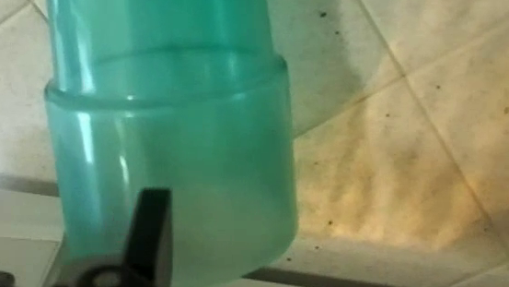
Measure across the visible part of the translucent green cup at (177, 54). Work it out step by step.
True span: about 7.3 cm
Edges: (53, 61), (275, 50)
Apparent span = sqrt((275 - 53)^2 + (61 - 50)^2) = 222 px
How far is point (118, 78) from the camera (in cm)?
20.6
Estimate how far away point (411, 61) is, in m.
0.27
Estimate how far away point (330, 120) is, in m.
0.29
